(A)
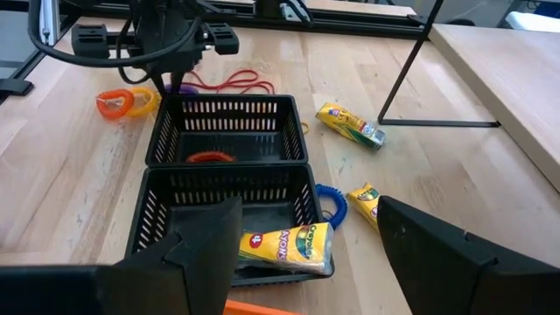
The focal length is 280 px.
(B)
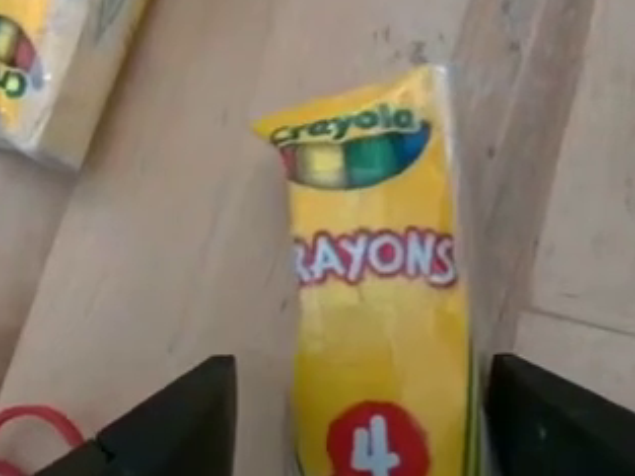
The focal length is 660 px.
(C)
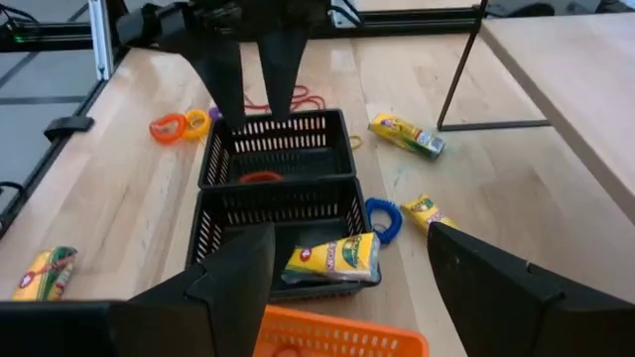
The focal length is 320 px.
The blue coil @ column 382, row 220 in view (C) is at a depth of 0.346 m.
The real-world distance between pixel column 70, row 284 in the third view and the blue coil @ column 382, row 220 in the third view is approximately 0.315 m.
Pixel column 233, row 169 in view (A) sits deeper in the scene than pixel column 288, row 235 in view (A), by 0.048 m.
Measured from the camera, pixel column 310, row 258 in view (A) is 0.208 m away.
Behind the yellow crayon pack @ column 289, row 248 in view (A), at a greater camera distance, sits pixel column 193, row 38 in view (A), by 0.071 m.
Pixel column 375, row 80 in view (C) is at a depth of 0.523 m.
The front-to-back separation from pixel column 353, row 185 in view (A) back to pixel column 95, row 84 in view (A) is 0.071 m.
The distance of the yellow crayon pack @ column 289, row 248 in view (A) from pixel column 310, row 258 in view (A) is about 0.019 m.
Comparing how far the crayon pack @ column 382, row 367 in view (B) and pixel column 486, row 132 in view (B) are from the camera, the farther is pixel column 486, row 132 in view (B).
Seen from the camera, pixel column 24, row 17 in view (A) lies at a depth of 0.506 m.
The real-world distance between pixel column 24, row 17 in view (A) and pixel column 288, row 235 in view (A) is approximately 0.631 m.
